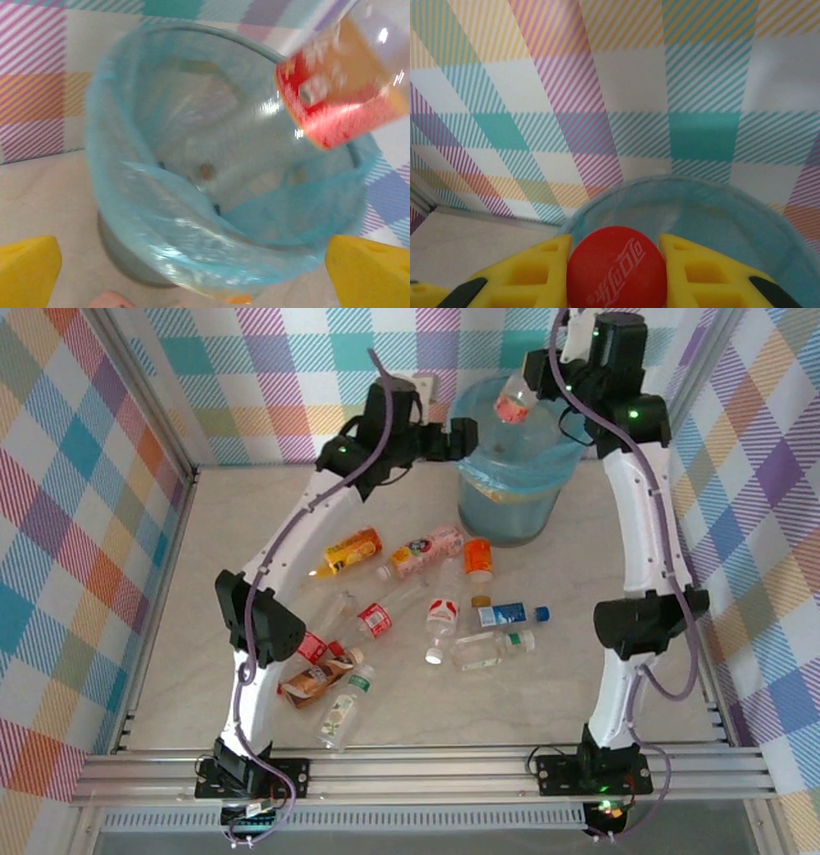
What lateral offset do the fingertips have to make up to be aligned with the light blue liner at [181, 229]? Left by 0.006 m.
